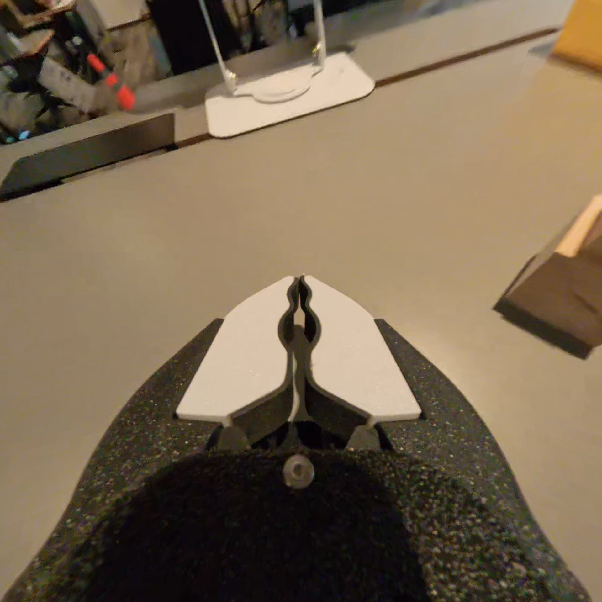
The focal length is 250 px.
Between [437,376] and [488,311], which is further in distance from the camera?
[488,311]

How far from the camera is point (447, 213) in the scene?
0.692ft

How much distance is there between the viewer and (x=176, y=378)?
73 mm

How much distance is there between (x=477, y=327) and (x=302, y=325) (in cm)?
11.4

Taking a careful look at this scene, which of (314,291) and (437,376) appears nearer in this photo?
(437,376)

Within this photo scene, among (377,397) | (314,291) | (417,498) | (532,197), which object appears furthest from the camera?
(532,197)

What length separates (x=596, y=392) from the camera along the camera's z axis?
136 mm

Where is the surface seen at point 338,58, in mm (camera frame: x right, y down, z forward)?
(57, -371, 386)

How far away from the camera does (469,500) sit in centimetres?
4.7

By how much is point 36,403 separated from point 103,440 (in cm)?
19.6

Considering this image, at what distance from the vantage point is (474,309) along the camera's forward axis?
168 mm

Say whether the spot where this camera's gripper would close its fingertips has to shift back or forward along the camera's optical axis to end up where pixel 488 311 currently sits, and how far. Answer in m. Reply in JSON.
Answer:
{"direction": "forward", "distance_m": 0.022}

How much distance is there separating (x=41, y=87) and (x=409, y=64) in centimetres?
464.7

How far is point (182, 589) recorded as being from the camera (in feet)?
0.121

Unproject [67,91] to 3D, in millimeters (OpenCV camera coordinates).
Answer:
(-2651, -2384, 2869)

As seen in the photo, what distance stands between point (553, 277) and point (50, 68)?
14.916ft

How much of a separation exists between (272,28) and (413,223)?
4049 mm

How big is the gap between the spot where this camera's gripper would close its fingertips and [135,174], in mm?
308

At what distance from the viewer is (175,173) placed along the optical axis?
0.999 feet

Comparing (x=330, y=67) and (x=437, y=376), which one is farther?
(x=330, y=67)

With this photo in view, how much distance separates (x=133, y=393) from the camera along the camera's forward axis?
176mm

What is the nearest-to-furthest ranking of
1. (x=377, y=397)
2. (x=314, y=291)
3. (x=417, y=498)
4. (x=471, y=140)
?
(x=417, y=498)
(x=377, y=397)
(x=314, y=291)
(x=471, y=140)

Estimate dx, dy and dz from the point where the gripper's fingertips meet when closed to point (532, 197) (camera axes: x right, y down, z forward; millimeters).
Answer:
(189, -75, 62)

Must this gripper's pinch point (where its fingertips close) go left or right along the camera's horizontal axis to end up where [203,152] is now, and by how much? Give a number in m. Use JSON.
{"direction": "left", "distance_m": 0.123}

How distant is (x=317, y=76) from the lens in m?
0.367

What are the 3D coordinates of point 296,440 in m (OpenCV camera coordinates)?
(-0.003, 0.081, 0.147)

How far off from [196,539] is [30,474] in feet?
0.676
